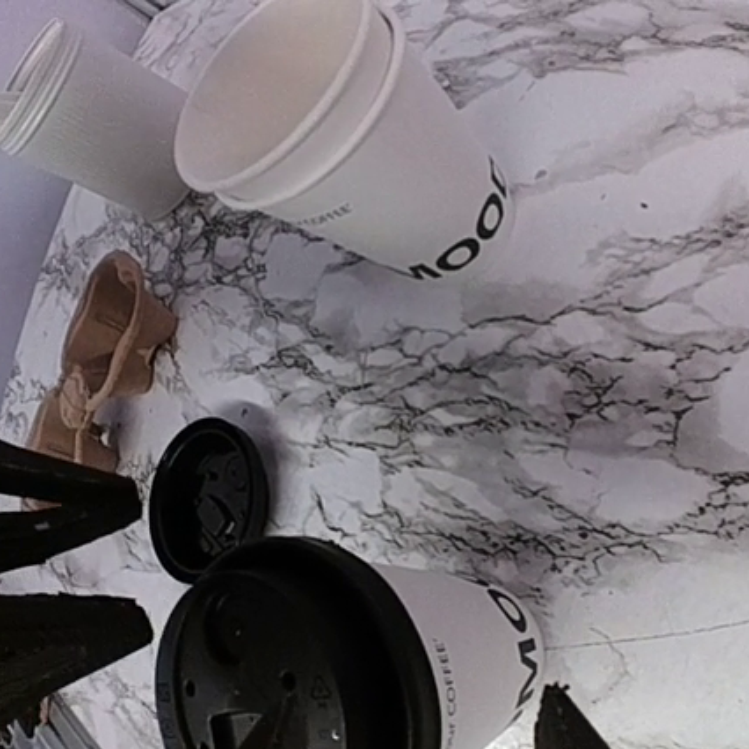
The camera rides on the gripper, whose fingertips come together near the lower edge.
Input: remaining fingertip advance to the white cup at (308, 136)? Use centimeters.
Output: 11.1 cm forward.
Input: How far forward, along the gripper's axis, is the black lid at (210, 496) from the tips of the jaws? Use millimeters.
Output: Around 211 mm to go.
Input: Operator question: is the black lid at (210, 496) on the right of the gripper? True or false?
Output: false
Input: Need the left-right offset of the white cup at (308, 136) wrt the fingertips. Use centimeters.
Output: Should be 2.9 cm left.
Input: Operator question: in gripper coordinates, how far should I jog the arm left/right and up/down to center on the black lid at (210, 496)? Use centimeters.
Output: It's 11.3 cm left and 9.4 cm down in the gripper's frame.
